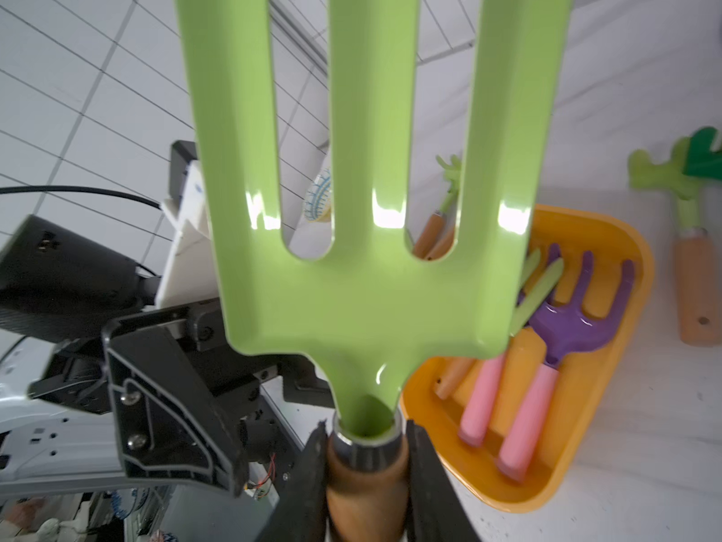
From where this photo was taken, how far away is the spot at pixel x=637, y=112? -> I'd estimate 12.5 in.
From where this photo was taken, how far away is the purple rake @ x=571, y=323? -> I'd estimate 11.3 in.
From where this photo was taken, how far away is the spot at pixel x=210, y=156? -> I'd estimate 2.6 in.
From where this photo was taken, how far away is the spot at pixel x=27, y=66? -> I'd estimate 20.2 in.
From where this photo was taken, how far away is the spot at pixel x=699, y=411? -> I'd estimate 8.7 in.
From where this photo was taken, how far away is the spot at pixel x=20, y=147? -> I'd estimate 20.8 in.
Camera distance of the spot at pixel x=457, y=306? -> Roughly 3.0 in from the viewpoint.
